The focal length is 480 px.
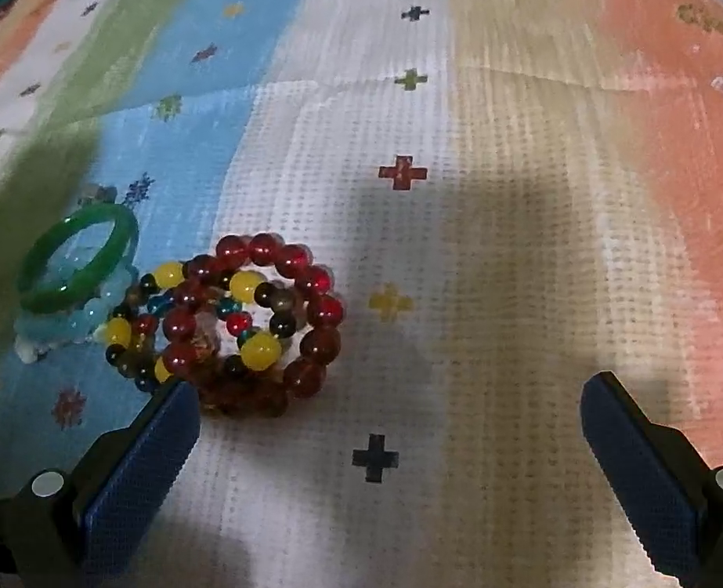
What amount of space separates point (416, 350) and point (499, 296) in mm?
36

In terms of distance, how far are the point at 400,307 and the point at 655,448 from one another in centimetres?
11.1

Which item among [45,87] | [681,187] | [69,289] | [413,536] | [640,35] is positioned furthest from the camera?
[45,87]

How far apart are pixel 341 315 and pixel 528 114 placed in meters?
0.124

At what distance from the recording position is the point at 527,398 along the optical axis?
0.151 meters

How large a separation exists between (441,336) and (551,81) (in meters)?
0.140

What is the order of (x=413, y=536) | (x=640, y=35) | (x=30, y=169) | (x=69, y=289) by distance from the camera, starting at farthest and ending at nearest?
(x=30, y=169) → (x=640, y=35) → (x=69, y=289) → (x=413, y=536)

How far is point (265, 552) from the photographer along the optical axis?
5.78 inches

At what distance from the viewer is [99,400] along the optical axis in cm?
18.5

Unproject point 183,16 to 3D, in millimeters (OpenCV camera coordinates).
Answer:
(-142, -209, 310)

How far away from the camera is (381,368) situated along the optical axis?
167 mm

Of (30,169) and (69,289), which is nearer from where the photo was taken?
(69,289)

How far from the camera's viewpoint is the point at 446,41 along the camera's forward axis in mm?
232

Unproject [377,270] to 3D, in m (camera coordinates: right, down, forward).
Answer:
(0.006, -0.009, 0.183)

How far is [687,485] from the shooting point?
6.3 centimetres

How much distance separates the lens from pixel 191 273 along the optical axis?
0.637 ft

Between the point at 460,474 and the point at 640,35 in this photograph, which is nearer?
the point at 460,474

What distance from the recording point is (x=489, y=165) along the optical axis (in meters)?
0.193

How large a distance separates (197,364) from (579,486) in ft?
0.460

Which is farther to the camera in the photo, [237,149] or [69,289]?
[237,149]

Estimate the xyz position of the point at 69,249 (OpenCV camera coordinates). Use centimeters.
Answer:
(-15.9, -2.0, 22.6)

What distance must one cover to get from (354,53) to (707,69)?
0.667 ft

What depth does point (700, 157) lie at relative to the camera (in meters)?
0.174
